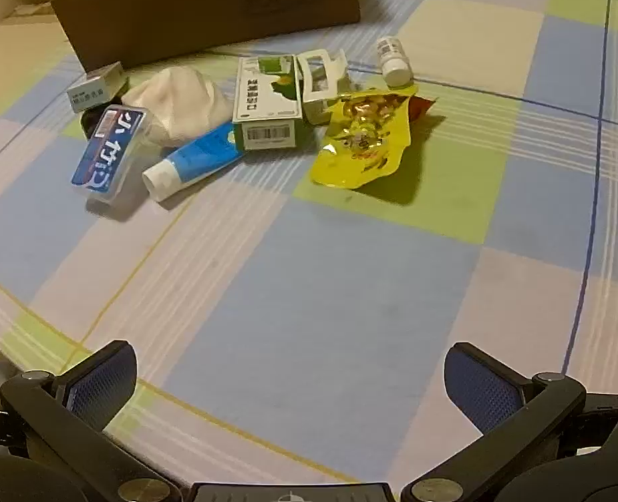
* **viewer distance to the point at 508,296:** 11.8 inches.
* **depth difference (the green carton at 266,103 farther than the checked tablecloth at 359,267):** 2.4 inches.
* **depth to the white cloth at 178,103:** 16.5 inches.
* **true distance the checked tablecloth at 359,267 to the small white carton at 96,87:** 11.5 inches.
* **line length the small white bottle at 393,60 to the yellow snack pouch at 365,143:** 4.5 inches.
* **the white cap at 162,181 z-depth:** 14.9 inches.
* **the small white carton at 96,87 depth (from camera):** 16.4 inches.
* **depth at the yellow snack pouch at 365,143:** 14.6 inches.
